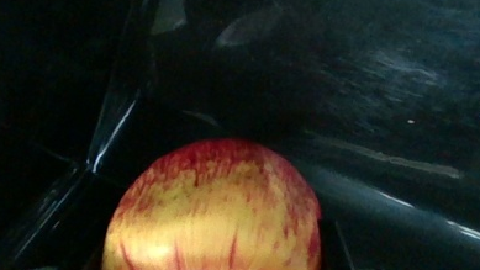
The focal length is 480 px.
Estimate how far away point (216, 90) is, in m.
0.207
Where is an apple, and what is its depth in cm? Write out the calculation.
Position in the image: (212, 254)
Edges: (104, 252), (320, 252)
Span in pixels = 320 - 104 = 216 px
Real span ≈ 5.8 cm
Depth = focal length × real span / span in pixels = 480 × 5.8 / 216 = 12.9 cm
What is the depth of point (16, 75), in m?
0.129
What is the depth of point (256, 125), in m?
0.211
